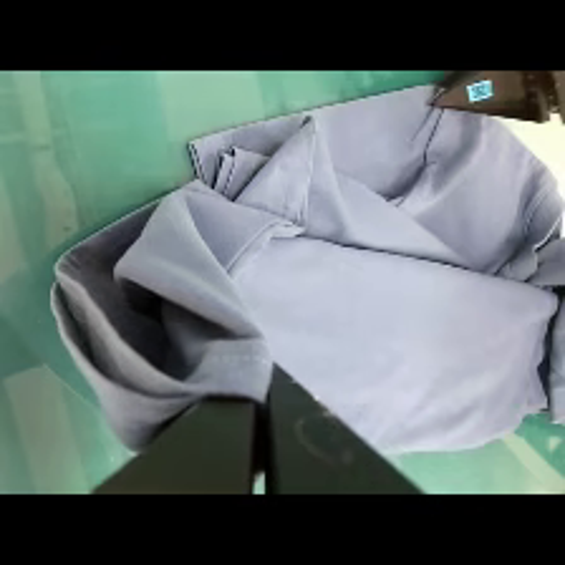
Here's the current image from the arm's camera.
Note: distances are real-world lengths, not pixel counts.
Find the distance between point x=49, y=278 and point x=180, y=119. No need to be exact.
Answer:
14 cm
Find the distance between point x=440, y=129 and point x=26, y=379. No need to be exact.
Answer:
36 cm
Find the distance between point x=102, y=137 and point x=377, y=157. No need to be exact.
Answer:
20 cm
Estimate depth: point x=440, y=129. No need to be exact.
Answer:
48 cm
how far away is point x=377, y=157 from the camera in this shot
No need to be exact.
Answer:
46 cm
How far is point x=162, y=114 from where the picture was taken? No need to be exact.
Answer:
40 cm
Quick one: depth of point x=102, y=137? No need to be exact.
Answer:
38 cm
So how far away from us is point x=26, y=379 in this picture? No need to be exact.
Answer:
36 cm
